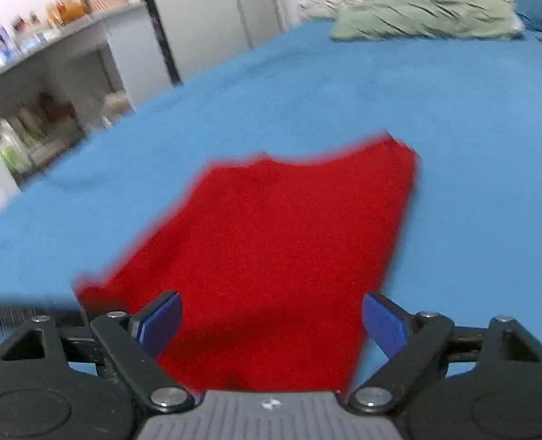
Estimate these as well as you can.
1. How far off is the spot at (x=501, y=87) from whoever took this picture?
Roughly 55.6 centimeters from the viewpoint.
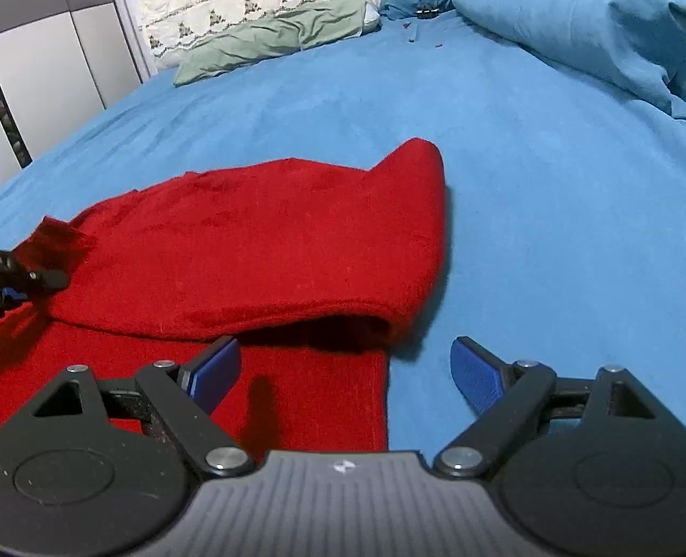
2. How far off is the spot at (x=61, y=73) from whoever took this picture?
Roughly 109.2 centimeters from the viewpoint.
